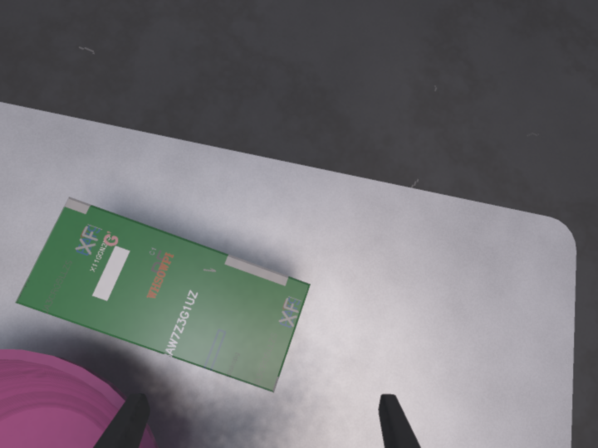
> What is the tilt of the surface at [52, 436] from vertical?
90°.
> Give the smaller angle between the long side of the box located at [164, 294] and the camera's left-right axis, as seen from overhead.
19°.
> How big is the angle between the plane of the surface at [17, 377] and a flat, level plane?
52°.
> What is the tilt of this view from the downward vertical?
12°.
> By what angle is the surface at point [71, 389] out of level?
45°.
